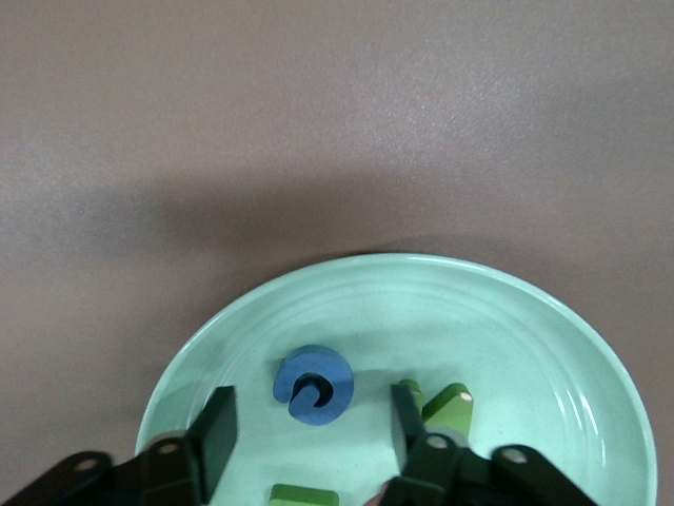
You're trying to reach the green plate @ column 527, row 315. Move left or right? Right
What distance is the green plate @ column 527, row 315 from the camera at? 15.0 centimeters
